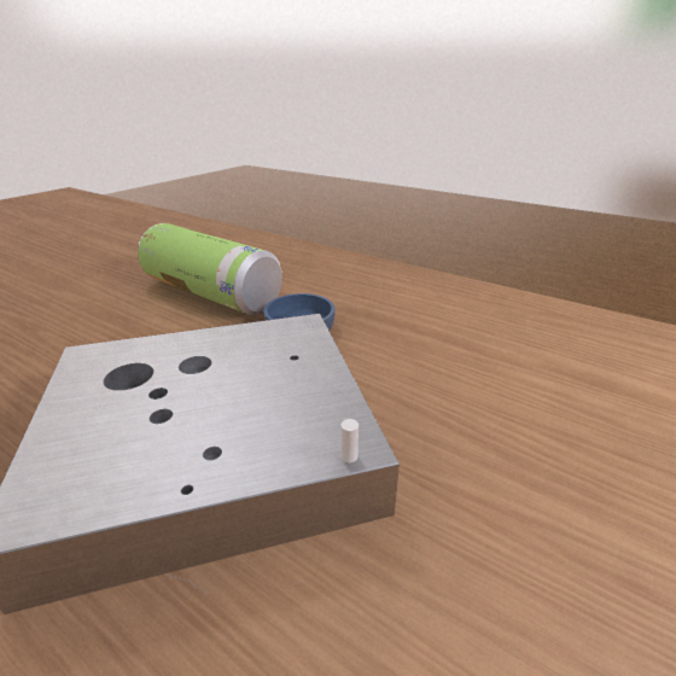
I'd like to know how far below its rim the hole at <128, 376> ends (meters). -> 0.015
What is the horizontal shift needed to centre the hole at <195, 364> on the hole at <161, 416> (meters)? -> 0.043
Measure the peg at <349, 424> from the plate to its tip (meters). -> 0.018
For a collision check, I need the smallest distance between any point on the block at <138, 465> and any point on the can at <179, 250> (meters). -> 0.058
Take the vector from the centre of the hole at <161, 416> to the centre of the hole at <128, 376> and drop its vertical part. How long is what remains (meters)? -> 0.042
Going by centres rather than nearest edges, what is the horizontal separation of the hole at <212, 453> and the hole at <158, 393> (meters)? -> 0.055
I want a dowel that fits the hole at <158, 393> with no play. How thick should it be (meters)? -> 0.009
